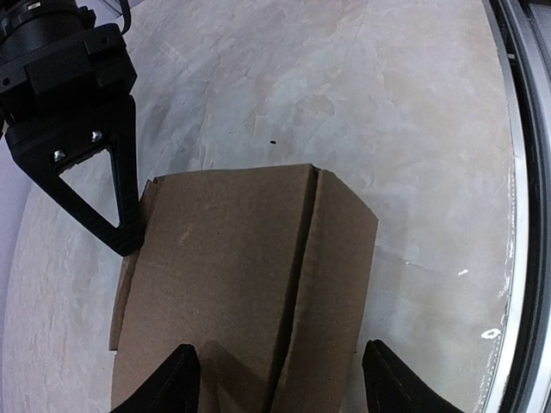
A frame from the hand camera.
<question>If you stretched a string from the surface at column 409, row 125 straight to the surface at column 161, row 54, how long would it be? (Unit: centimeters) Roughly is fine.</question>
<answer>32 centimeters</answer>
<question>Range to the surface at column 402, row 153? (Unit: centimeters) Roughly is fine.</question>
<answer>16 centimeters</answer>
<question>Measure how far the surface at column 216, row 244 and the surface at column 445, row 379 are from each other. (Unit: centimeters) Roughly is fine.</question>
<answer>13 centimeters</answer>
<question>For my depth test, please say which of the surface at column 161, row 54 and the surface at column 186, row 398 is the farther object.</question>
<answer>the surface at column 161, row 54</answer>
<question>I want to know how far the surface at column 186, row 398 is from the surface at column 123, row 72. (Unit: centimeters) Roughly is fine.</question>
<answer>13 centimeters</answer>
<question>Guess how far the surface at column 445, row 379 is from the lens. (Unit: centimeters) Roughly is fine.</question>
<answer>11 centimeters</answer>
